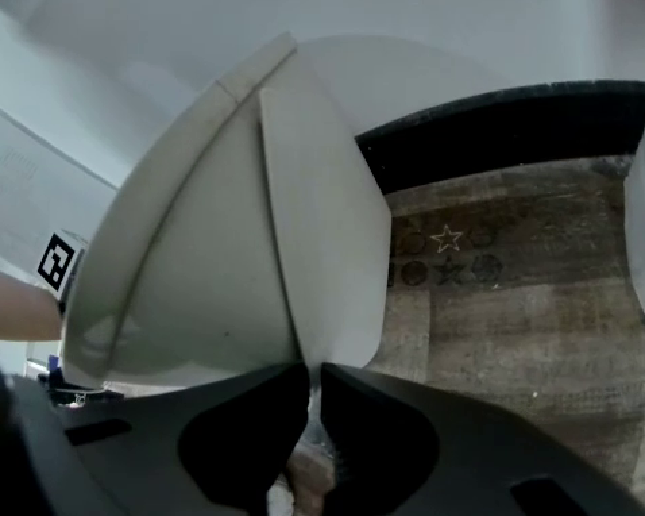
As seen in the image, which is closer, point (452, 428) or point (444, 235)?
point (452, 428)

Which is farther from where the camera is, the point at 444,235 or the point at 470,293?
the point at 444,235

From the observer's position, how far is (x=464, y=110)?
153 mm

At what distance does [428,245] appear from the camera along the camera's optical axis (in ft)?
0.717

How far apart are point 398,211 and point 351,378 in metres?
0.232

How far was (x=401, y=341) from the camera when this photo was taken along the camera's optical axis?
0.194m

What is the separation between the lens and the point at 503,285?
157 mm

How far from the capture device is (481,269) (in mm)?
176

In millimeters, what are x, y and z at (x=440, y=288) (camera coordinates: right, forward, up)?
(122, 193, -30)

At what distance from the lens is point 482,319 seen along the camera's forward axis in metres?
0.158

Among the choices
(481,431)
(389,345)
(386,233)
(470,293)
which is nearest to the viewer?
(481,431)

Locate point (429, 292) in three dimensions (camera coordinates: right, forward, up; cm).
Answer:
(11.2, 19.7, -3.5)

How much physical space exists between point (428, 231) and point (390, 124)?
5.00 inches

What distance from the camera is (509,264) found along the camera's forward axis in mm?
160

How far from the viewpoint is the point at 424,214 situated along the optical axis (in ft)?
0.776

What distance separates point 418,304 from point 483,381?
0.319 ft

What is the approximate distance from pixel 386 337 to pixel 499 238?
16.0 centimetres

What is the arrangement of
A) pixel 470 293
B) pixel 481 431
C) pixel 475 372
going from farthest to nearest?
1. pixel 470 293
2. pixel 475 372
3. pixel 481 431

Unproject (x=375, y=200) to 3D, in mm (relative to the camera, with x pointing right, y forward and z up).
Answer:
(55, 203, 59)

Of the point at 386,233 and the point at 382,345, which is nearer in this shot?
the point at 382,345

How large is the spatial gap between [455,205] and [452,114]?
0.102 m

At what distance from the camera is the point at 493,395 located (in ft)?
0.411
